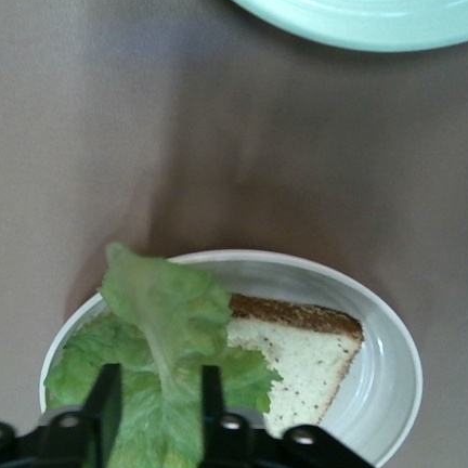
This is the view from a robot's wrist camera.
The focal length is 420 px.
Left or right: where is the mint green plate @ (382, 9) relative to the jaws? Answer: right
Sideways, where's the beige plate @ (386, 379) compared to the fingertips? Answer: right: 4.5 inches
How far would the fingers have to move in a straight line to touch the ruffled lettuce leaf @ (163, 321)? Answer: roughly 1.1 inches
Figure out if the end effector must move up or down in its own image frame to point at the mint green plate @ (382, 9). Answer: up
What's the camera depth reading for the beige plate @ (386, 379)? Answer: roughly 8.7 inches
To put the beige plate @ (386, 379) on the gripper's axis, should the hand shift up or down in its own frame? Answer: down
